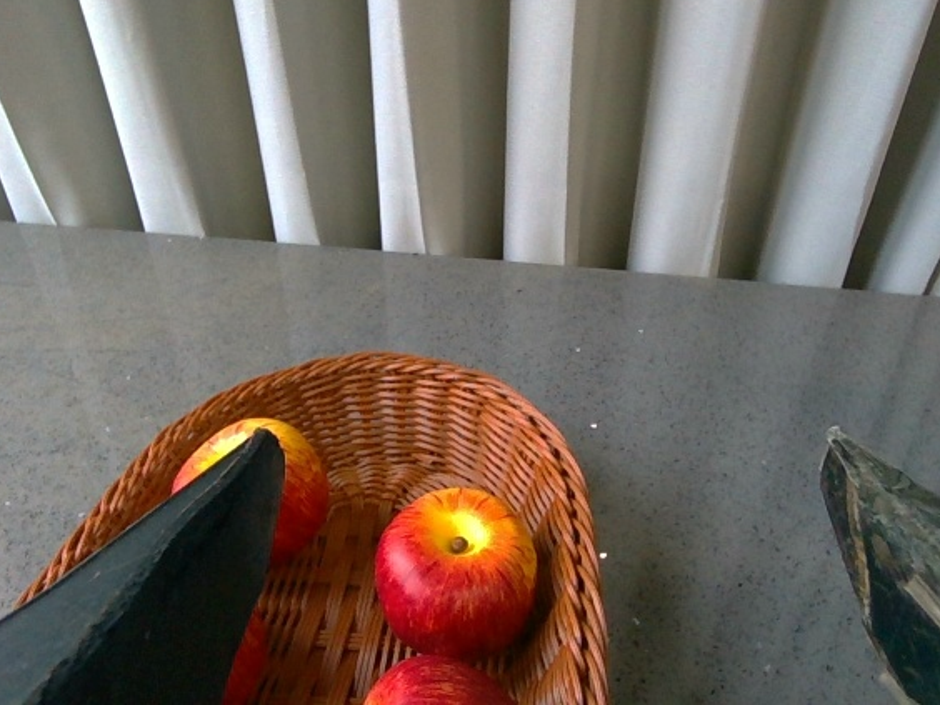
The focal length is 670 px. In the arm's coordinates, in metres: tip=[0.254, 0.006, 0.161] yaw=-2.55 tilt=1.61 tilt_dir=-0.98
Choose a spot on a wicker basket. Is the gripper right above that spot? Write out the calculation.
Wicker basket: pixel (404, 425)
Spot straight below the gripper: below the picture
Gap right in the picture ≈ -0.054 m
Gap up in the picture ≈ 0.257 m
Picture right, in the arm's axes = (cos(yaw), sin(yaw)) = (cos(-2.55), sin(-2.55)) = (-0.830, -0.558)
Picture up, in the arm's axes = (-sin(yaw), cos(yaw)) = (0.558, -0.830)
Move = gap right × picture right + gap up × picture up = -0.054 × (-0.830, -0.558) + 0.257 × (0.558, -0.830) = (0.188, -0.183) m
New position = tip + move = (0.254, 0.006) + (0.188, -0.183) = (0.442, -0.177) m
Distance to move = √(0.188² + (-0.183)²) = 0.262 m
Lined up (within 0.02 m)? 0.262 ≥ 0.02, so no
